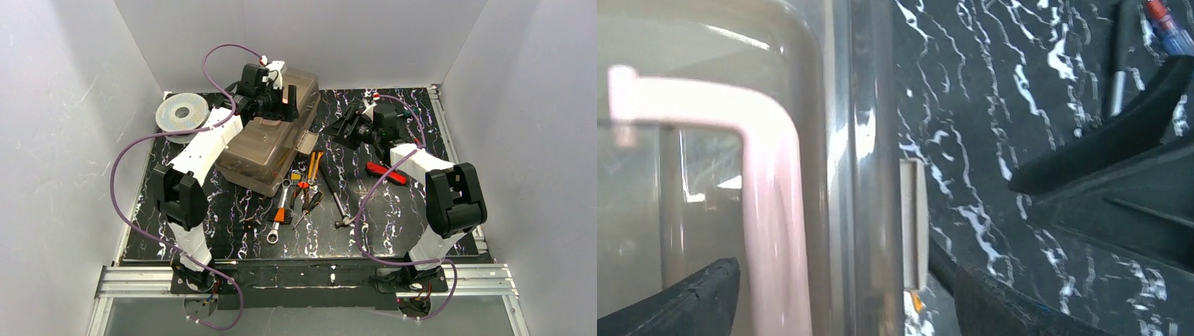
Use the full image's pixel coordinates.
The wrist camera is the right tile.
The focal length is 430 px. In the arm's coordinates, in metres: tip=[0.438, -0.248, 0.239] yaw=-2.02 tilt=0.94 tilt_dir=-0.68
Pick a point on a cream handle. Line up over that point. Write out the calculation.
Cream handle: at (774, 226)
Where the gripper would land: (767, 248)
Offset right in the image ≈ -0.023 m
Offset up in the image ≈ 0.016 m
Image right, in the arm's axes = (cos(yaw), sin(yaw)) = (cos(-2.02), sin(-2.02)) = (-0.434, -0.901)
Image up, in the arm's axes = (-sin(yaw), cos(yaw)) = (0.901, -0.434)
Move = offset right × image right + offset up × image up = -0.023 × (-0.434, -0.901) + 0.016 × (0.901, -0.434) = (0.024, 0.014) m
Goal = tip + move = (0.438, -0.248) + (0.024, 0.014) = (0.462, -0.234) m
Length of the move = √(0.024² + 0.014²) = 0.028 m
Lined up to begin with (within 0.02 m)? 0.028 ≥ 0.02, so no
